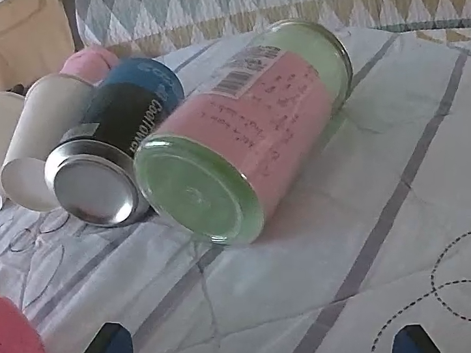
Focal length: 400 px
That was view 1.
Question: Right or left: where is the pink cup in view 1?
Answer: Left

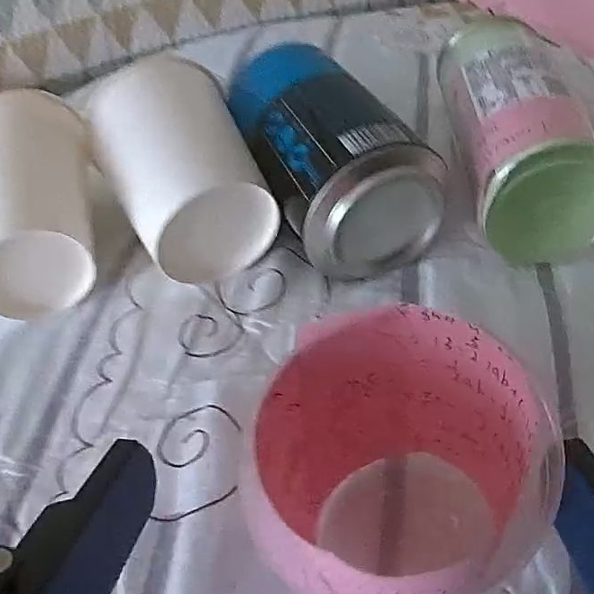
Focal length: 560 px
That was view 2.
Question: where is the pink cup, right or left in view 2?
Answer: Right

